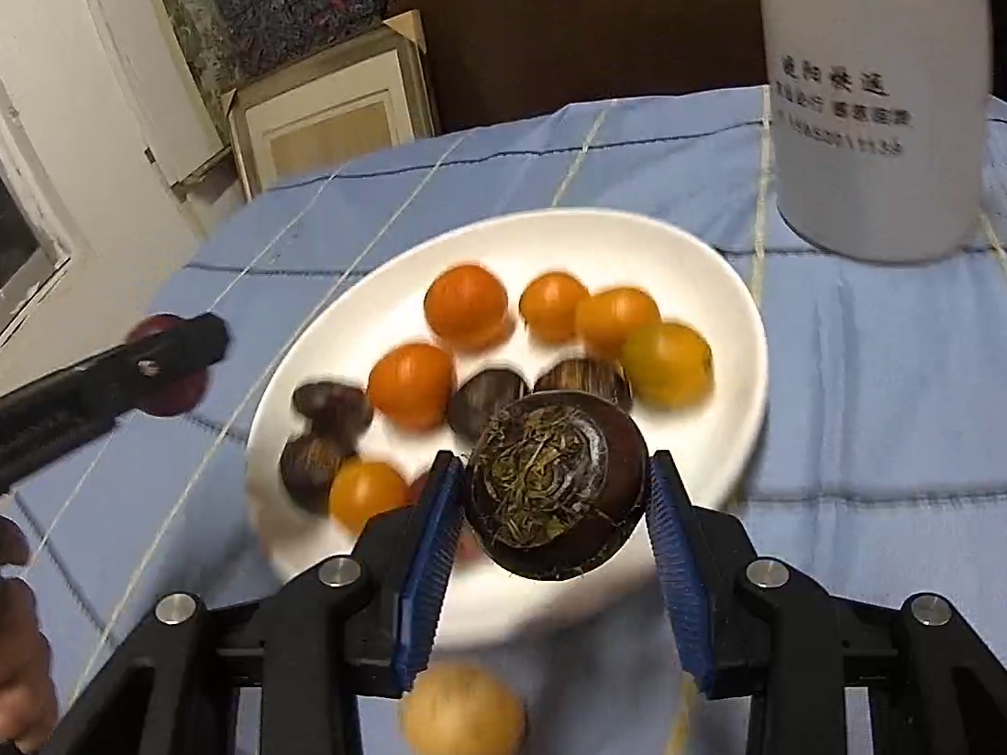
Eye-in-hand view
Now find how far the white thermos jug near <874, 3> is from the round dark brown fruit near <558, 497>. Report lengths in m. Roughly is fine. 0.25 m.
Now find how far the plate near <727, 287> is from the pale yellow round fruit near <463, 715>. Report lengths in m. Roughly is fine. 0.21 m.
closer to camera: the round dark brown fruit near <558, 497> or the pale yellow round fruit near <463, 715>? The round dark brown fruit.
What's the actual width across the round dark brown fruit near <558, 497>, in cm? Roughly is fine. 4 cm.
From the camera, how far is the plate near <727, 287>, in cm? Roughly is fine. 26 cm.
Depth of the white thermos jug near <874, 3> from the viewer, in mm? 200 mm.
